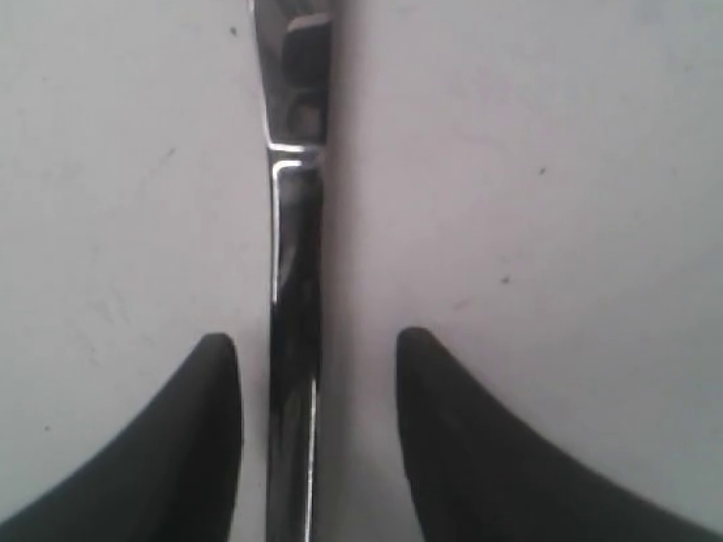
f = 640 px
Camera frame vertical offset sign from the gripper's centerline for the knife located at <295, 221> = up
